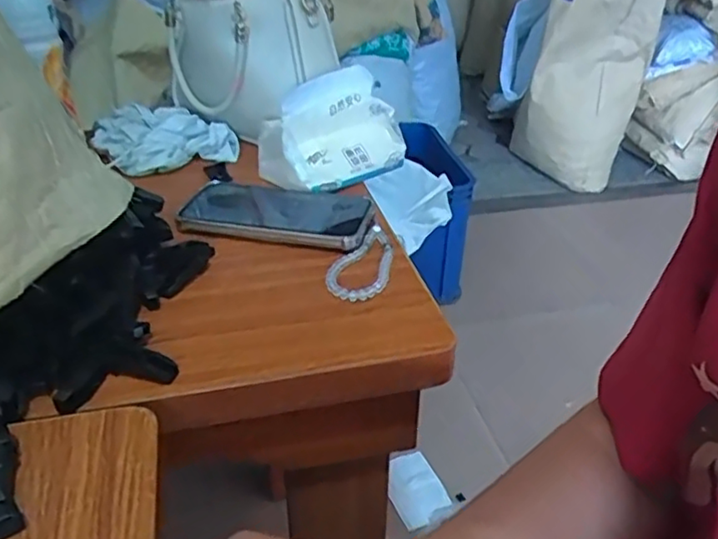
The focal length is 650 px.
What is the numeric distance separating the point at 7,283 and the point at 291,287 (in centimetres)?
19.7

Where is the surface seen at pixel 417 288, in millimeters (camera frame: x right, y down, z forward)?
(46, 15, 508)

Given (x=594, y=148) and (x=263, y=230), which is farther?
(x=594, y=148)

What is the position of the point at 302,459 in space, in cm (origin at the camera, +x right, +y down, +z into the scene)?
(-4.3, 14.4, 49.0)

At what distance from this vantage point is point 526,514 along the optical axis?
289 mm

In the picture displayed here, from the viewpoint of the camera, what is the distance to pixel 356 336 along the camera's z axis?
45.1cm

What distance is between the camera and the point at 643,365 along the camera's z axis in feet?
1.07

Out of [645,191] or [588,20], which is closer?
[588,20]

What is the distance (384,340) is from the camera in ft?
1.46

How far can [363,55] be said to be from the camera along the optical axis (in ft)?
5.15

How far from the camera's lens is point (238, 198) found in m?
0.61

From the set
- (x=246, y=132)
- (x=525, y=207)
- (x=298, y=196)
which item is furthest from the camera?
(x=525, y=207)

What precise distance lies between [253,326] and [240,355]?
3.0 cm

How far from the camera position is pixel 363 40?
60.72 inches

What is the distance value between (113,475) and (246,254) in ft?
0.76

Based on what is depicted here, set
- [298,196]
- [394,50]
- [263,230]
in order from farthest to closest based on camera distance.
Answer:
[394,50] > [298,196] > [263,230]

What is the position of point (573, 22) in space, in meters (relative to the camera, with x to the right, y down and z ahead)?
(0.578, -0.666, 1.743)

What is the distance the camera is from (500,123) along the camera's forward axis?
2318 millimetres

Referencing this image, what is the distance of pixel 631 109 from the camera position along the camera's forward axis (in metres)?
1.91

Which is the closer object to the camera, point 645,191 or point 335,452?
point 335,452

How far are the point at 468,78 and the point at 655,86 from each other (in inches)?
30.41

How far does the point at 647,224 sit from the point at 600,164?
0.23 m

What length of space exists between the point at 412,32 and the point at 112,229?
1364mm
